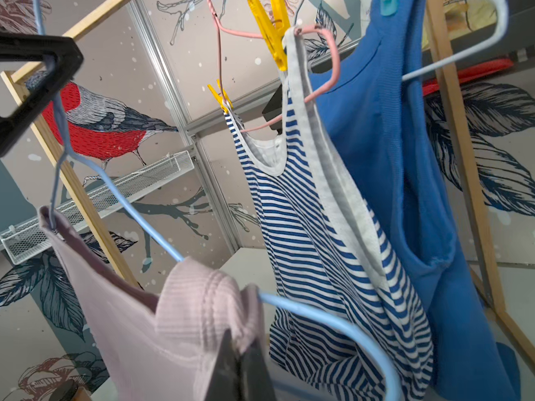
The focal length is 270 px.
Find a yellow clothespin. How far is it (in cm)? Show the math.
Pixel: (272, 30)
Edge pixels: (260, 31), (289, 22)
Size in pixels = √((289 - 260)² + (31 - 22)²) = 30 px
Actual size ≈ 2.2 cm
Distance from the camera = focal length × actual size / size in pixels = 270 × 2.2 / 30 = 19.8 cm
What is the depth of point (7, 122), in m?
0.149
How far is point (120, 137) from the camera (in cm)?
77.0
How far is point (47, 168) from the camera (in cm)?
64.3
